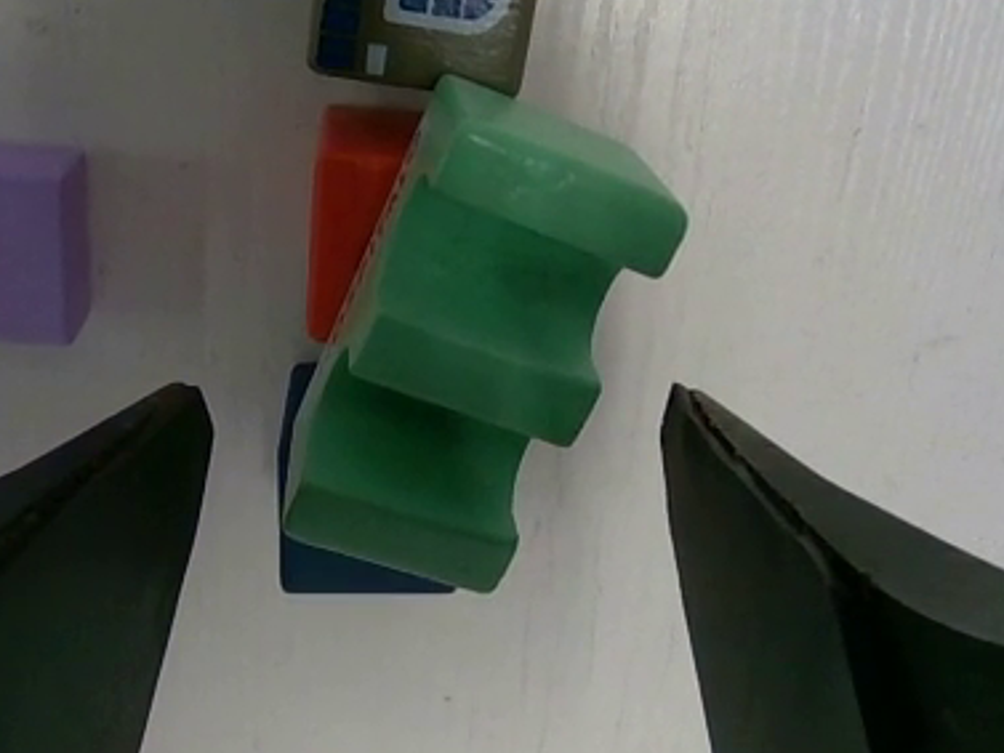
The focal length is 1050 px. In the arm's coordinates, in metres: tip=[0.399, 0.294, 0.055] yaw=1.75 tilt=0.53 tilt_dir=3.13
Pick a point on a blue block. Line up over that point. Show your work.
Blue block: at (310, 573)
Where the gripper would land: (433, 411)
Error right in the image: about -0.019 m
Error up in the image: about -0.035 m
Image right, in the arm's axes = (cos(yaw), sin(yaw)) = (cos(1.75), sin(1.75)) = (-0.178, 0.984)
Image up, in the arm's axes = (-sin(yaw), cos(yaw)) = (-0.984, -0.178)
Move = error right * image right + error up * image up = -0.019 * (-0.178, 0.984) + (-0.035) * (-0.984, -0.178) = (0.038, -0.012) m
Goal = tip + move = (0.399, 0.294) + (0.038, -0.012) = (0.437, 0.282) m
Length of the move = sqrt(0.038^2 + (-0.012)^2) = 0.040 m
Lined up already (within 0.02 m)? 0.040 >= 0.02, so no
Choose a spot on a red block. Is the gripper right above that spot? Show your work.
Red block: at (352, 214)
Where the gripper would land: (433, 411)
Error right in the image: about -0.010 m
Error up in the image: about 0.026 m
Image right, in the arm's axes = (cos(yaw), sin(yaw)) = (cos(1.75), sin(1.75)) = (-0.178, 0.984)
Image up, in the arm's axes = (-sin(yaw), cos(yaw)) = (-0.984, -0.178)
Move = error right * image right + error up * image up = -0.010 * (-0.178, 0.984) + 0.026 * (-0.984, -0.178) = (-0.024, -0.014) m
Goal = tip + move = (0.399, 0.294) + (-0.024, -0.014) = (0.375, 0.280) m
Length of the move = sqrt((-0.024)^2 + (-0.014)^2) = 0.028 m
Lined up (within 0.02 m)? 0.028 >= 0.02, so no
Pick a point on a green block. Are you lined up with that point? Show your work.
Green block: at (491, 320)
Where the gripper would land: (433, 411)
Error right in the image: about 0.007 m
Error up in the image: about 0.020 m
Image right, in the arm's axes = (cos(yaw), sin(yaw)) = (cos(1.75), sin(1.75)) = (-0.178, 0.984)
Image up, in the arm's axes = (-sin(yaw), cos(yaw)) = (-0.984, -0.178)
Move = error right * image right + error up * image up = 0.007 * (-0.178, 0.984) + 0.020 * (-0.984, -0.178) = (-0.021, 0.003) m
Goal = tip + move = (0.399, 0.294) + (-0.021, 0.003) = (0.378, 0.297) m
Length of the move = sqrt((-0.021)^2 + 0.003^2) = 0.021 m
Lined up (within 0.02 m)? 0.021 >= 0.02, so no
